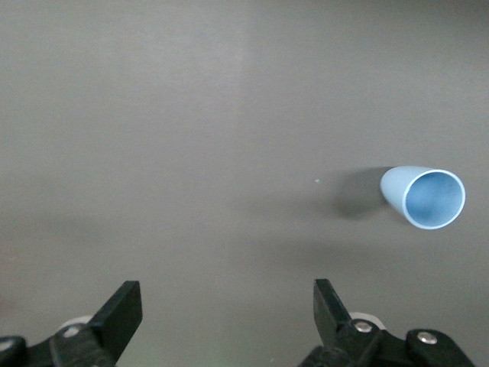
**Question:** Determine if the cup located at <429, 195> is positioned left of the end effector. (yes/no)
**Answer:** No.

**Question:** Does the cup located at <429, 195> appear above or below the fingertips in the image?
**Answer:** Above.

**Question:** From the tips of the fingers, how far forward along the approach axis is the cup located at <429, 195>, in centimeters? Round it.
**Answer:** Around 29 cm.

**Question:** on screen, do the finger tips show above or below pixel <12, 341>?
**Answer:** Above.

